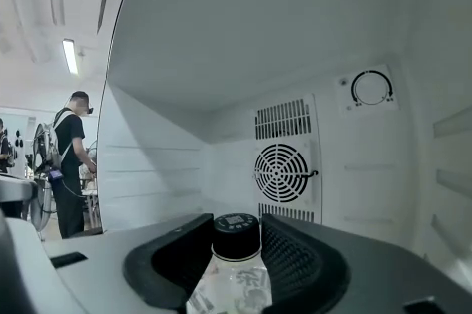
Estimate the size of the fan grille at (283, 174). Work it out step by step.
Actual size ≈ 8.4 cm
Edges: (262, 151), (301, 195)
Size in the image = sqrt((301 - 262)^2 + (195 - 151)^2) = 59 px
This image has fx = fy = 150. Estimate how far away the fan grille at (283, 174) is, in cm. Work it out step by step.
Distance = focal length * actual size / size in the image = 150 * 8.4 / 59 = 21.4 cm
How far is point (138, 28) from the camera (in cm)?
10.6
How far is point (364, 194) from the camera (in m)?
0.138
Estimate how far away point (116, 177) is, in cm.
19.7
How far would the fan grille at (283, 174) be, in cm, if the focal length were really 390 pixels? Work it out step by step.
Distance = focal length * actual size / size in the image = 390 * 8.4 / 59 = 55.5 cm
